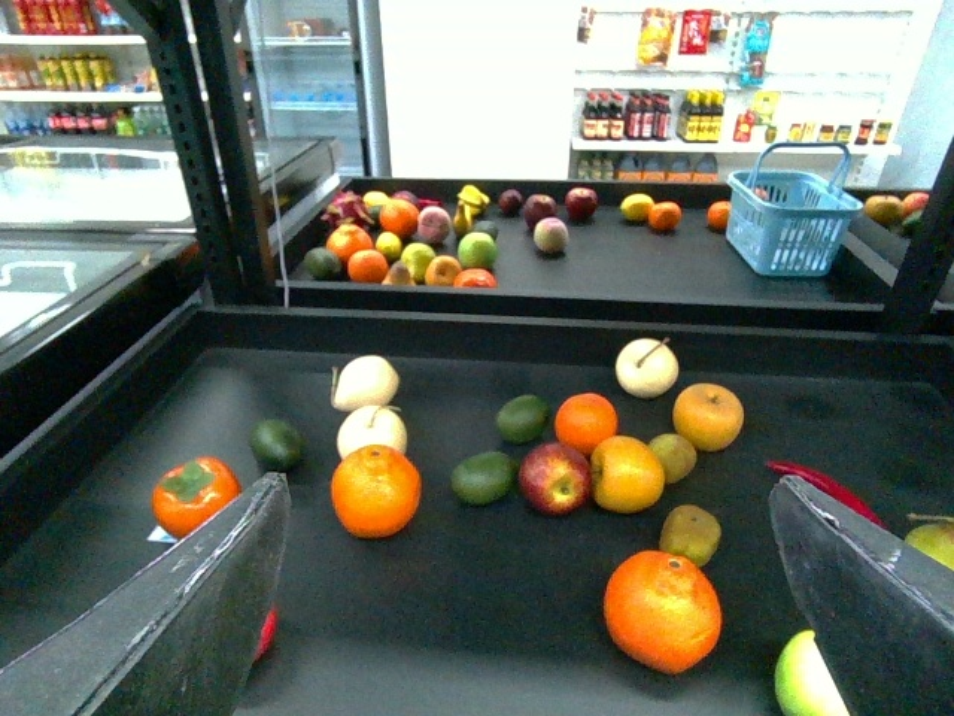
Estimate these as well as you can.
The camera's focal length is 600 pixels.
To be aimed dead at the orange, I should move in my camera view down.
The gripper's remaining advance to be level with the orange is 23.5 centimetres.
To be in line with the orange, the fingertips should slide 14.0 centimetres right.
